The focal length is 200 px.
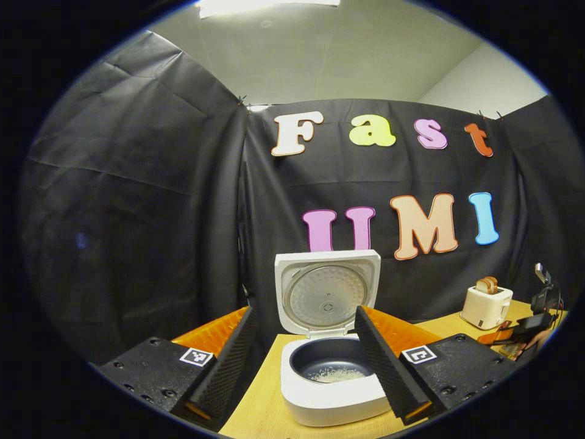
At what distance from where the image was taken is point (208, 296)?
0.607 m

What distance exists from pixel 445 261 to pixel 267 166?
3.215 ft

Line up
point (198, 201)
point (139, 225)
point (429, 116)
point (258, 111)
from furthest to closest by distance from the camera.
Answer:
1. point (258, 111)
2. point (429, 116)
3. point (198, 201)
4. point (139, 225)

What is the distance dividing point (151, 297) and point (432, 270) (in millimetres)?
1010

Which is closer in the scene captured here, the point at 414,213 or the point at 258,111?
the point at 414,213

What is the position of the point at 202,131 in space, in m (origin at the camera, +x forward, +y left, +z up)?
(0.618, 0.351, 0.381)

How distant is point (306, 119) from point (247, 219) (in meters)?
0.682

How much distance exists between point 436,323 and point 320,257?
0.655 m

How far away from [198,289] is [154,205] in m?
0.343

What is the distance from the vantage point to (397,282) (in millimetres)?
695

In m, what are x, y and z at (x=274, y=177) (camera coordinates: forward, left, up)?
(0.908, 0.087, 0.226)

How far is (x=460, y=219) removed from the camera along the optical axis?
641 millimetres

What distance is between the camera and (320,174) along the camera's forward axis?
0.856 meters

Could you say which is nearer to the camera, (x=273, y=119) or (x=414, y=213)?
(x=414, y=213)

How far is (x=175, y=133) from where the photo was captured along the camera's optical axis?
1.572ft

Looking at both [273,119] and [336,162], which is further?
[273,119]

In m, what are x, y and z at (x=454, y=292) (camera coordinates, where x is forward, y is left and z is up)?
(0.594, -0.731, -0.378)

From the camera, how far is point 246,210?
83.7cm

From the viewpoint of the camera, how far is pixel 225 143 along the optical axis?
2.622 feet

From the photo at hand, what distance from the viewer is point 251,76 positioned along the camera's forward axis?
4.173 ft

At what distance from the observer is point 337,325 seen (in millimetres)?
411

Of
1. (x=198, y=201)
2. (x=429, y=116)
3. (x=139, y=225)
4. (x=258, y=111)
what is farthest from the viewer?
(x=258, y=111)

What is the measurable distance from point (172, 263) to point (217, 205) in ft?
1.111
